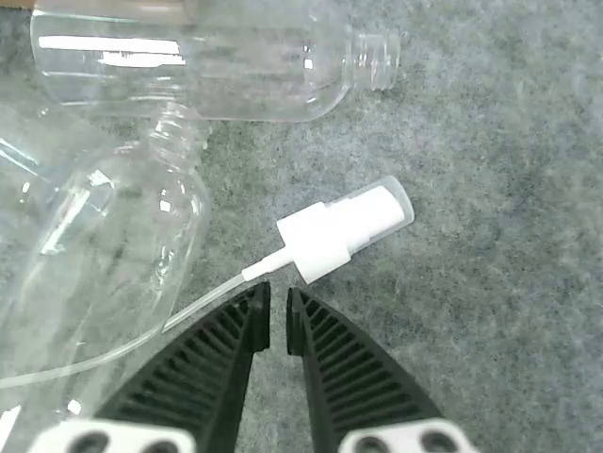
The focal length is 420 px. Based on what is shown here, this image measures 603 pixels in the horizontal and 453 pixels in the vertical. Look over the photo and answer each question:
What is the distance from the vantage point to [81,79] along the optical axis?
16.9 centimetres

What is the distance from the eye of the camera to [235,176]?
0.164m

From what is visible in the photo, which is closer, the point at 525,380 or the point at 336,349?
the point at 336,349

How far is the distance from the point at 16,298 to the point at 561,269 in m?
0.196

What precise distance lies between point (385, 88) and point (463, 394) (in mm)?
119

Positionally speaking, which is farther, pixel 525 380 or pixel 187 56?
pixel 187 56

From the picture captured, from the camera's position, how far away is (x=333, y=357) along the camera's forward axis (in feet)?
0.338

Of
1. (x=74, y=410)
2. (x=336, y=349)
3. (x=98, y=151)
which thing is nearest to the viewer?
(x=336, y=349)

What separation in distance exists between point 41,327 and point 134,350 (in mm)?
34

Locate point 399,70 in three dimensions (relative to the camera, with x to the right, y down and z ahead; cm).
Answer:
(3.7, -6.5, 17.6)

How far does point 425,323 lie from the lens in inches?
5.92

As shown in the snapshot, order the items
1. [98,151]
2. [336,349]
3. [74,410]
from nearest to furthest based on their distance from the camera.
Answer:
[336,349], [74,410], [98,151]

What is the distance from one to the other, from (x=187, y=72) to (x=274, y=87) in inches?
1.43

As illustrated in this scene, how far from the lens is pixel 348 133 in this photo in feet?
0.554

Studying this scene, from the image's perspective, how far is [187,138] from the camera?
0.167 metres

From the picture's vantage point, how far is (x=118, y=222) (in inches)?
6.23

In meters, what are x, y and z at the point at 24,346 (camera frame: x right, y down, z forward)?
(-0.099, 0.041, 0.147)

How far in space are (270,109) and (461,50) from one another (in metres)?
0.084

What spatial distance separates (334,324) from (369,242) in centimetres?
4.2

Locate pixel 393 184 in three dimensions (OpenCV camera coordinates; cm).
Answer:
(3.1, -1.6, 16.0)

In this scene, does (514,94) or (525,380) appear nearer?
(525,380)

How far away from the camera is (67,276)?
15.3cm

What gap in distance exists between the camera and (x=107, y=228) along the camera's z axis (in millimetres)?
158
